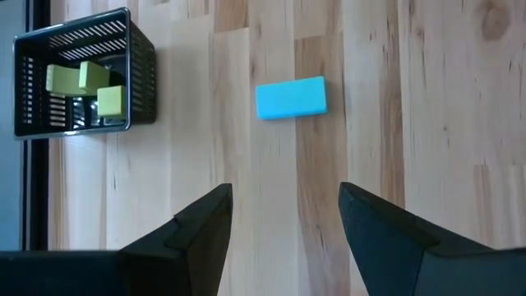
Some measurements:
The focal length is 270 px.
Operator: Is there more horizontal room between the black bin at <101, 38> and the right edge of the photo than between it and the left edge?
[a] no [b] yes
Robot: [b] yes
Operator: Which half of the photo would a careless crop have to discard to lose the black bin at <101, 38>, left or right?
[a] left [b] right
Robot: [a] left
